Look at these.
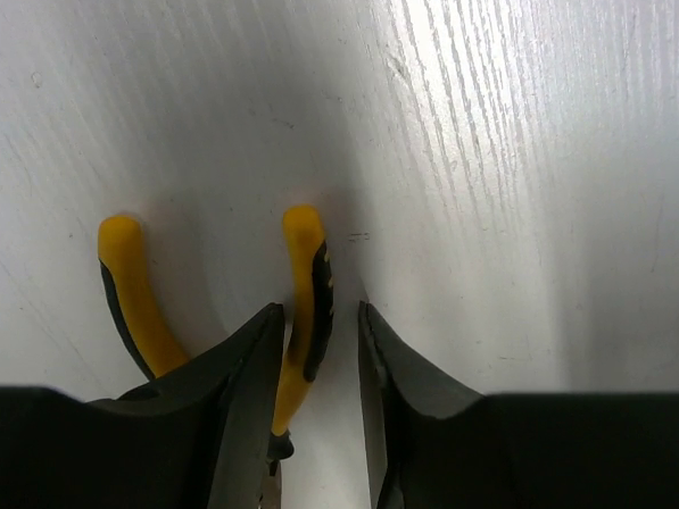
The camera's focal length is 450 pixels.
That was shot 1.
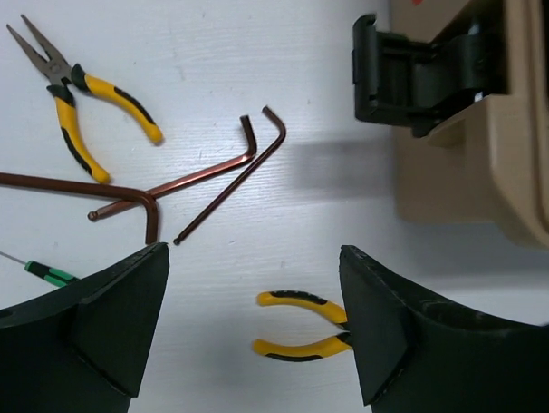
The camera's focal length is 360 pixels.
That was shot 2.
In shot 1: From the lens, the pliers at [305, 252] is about 0.134 metres away.
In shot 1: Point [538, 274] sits 0.140 metres from the camera.
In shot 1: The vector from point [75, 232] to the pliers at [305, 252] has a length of 0.071 metres.
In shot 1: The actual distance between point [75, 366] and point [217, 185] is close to 0.089 metres.
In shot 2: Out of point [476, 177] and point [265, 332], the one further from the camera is point [265, 332].
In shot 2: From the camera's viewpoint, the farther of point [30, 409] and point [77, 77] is point [77, 77].
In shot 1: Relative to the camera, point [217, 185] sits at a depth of 0.129 metres.
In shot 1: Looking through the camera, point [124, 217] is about 0.132 metres away.
